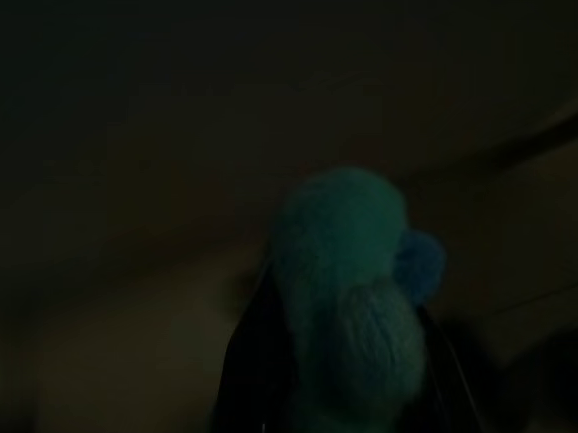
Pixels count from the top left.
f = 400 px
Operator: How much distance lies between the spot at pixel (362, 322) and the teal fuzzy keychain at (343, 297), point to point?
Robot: 0.6 cm.
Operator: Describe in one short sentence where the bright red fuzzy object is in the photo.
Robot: The fuzzy object is teal, not bright red, and it is in the lower middle of the photo.
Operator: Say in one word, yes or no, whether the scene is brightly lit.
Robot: No
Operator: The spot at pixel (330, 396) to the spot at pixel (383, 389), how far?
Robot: 1.0 cm.
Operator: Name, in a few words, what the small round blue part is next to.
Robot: a fuzzy teal object
